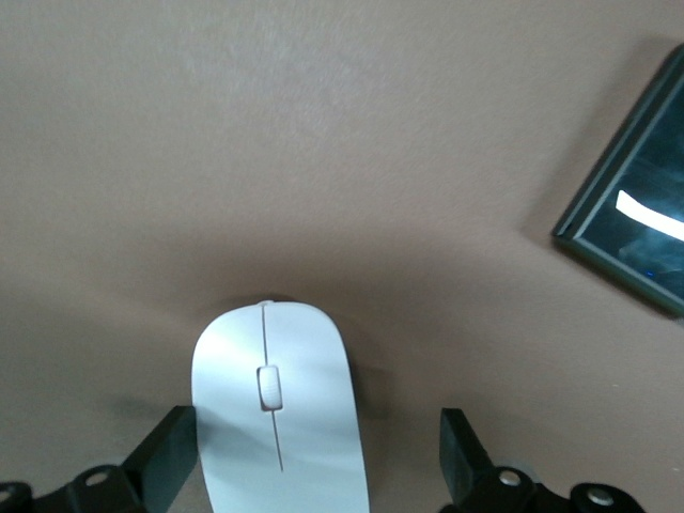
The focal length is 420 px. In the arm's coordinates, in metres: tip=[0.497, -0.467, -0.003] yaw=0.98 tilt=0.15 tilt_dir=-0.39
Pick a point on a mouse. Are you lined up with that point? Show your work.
Mouse: at (279, 437)
Going straight down, the gripper lands at: (319, 417)
Offset right in the picture ≈ -0.014 m
Offset up in the picture ≈ 0.003 m
Picture right, in the arm's axes = (cos(yaw), sin(yaw)) = (cos(0.98), sin(0.98)) = (0.557, 0.830)
Picture up, in the arm's axes = (-sin(yaw), cos(yaw)) = (-0.830, 0.557)
Move = offset right × picture right + offset up × picture up = -0.014 × (0.557, 0.830) + 0.003 × (-0.830, 0.557) = (-0.010, -0.010) m
Target = tip + move = (0.497, -0.467) + (-0.010, -0.010) = (0.487, -0.477) m
Distance to move = √((-0.010)² + (-0.010)²) = 0.014 m
Lined up (within 0.02 m)? 0.014 < 0.02, so yes
